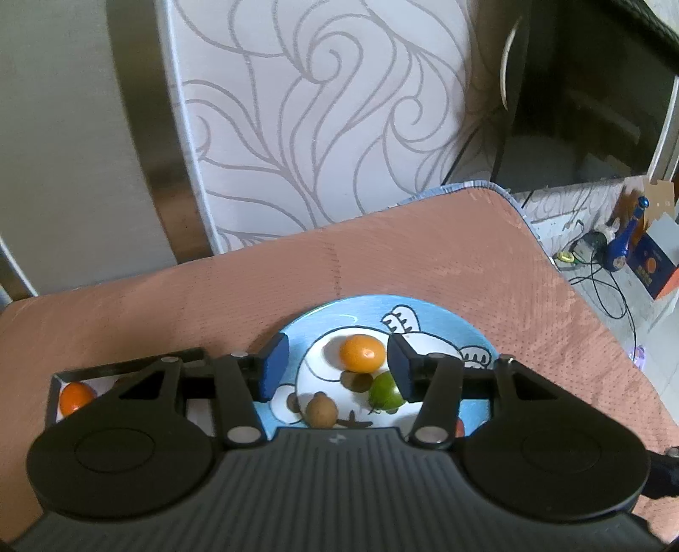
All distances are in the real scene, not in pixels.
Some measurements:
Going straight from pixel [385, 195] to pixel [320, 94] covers 21 centimeters.
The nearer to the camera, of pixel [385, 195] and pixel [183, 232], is pixel [183, 232].
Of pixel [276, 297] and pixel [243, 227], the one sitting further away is pixel [243, 227].
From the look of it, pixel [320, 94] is 38 centimeters from the camera.
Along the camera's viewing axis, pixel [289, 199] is 48 centimeters out.
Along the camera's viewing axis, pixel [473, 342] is 25 centimeters out.
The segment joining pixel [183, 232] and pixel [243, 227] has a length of 12 centimeters.
